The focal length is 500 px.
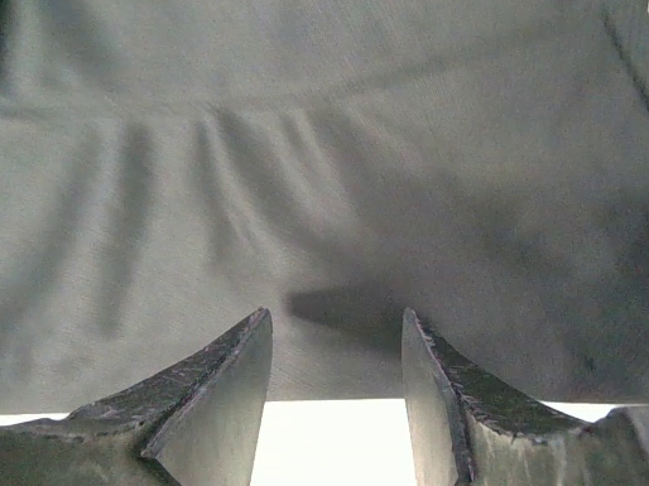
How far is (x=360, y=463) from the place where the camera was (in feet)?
0.592

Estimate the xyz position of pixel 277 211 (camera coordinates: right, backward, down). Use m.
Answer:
(-0.014, -0.155, -0.010)

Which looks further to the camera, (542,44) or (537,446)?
(542,44)

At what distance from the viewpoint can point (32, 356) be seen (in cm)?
19.7

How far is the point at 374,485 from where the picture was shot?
0.599 ft

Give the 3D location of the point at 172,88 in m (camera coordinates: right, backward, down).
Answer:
(-0.044, -0.149, -0.045)

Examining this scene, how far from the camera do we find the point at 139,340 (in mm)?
183

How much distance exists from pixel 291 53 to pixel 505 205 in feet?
0.240

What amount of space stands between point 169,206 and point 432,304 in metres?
0.089

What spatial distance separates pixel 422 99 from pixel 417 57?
0.035 feet

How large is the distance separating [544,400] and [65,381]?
179mm

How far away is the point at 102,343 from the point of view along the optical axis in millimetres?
187

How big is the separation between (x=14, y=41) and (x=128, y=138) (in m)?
0.043

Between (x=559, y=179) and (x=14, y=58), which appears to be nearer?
(x=559, y=179)

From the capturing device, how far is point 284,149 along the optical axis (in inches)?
5.82

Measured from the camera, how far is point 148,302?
176mm

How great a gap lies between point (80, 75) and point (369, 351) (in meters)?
0.124

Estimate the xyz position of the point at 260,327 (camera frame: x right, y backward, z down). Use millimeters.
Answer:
(-17, -134, 23)

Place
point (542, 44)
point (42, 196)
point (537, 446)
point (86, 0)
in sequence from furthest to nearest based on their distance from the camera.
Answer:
point (42, 196) > point (86, 0) > point (542, 44) > point (537, 446)

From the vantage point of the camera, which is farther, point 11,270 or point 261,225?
point 11,270

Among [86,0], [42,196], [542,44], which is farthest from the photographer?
[42,196]

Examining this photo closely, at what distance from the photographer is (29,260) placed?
181 millimetres

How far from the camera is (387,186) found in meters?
0.145
